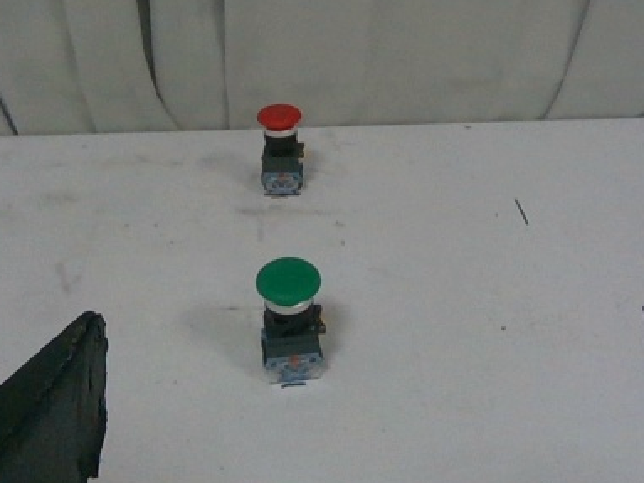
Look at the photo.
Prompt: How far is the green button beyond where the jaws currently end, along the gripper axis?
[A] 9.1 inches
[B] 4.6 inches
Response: [A] 9.1 inches

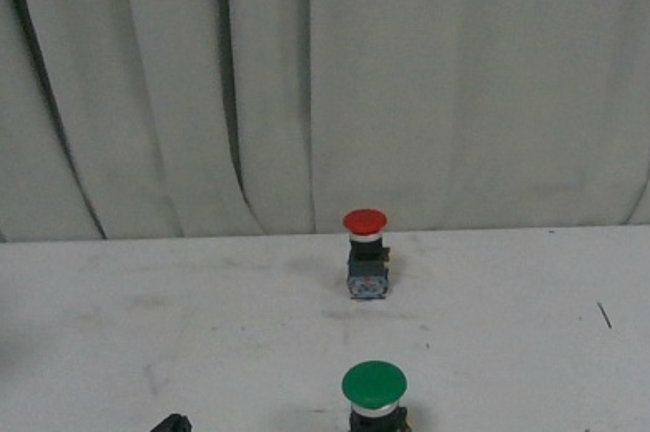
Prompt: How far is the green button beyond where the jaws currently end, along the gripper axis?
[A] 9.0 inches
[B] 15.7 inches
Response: [A] 9.0 inches

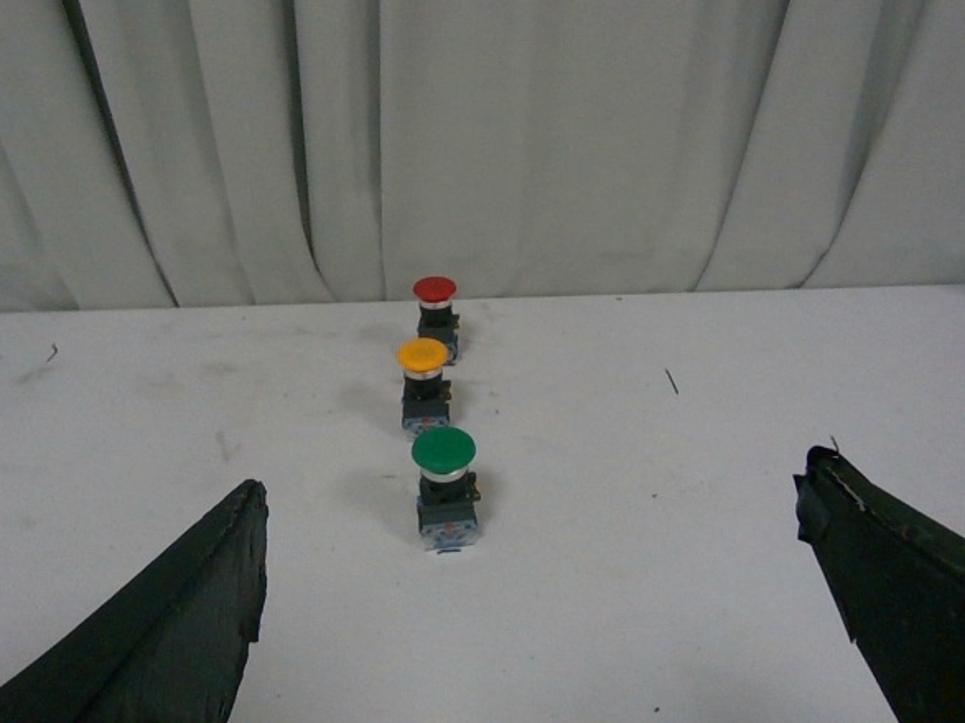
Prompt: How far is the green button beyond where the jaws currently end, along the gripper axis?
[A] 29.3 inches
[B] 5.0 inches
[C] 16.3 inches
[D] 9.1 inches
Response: [D] 9.1 inches

